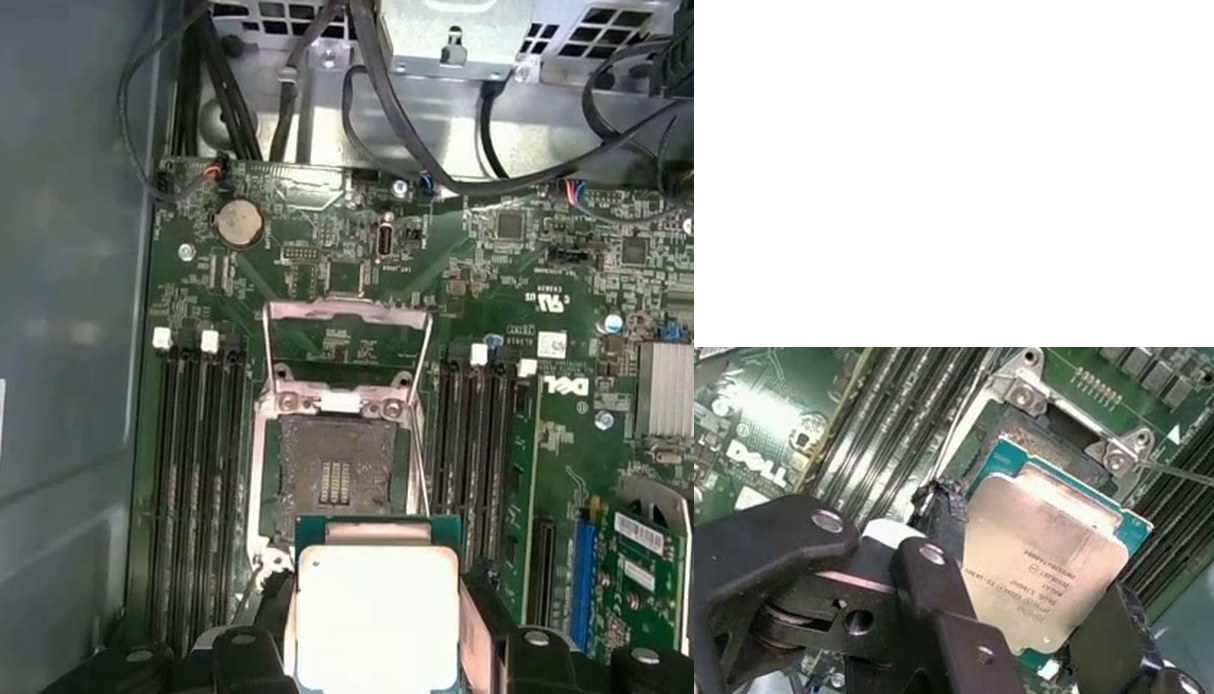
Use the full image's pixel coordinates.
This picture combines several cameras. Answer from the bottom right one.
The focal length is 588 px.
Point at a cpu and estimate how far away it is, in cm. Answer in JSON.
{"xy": [1053, 548], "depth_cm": 14.8}
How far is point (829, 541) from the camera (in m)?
0.10
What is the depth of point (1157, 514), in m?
0.26
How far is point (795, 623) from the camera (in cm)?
10.3
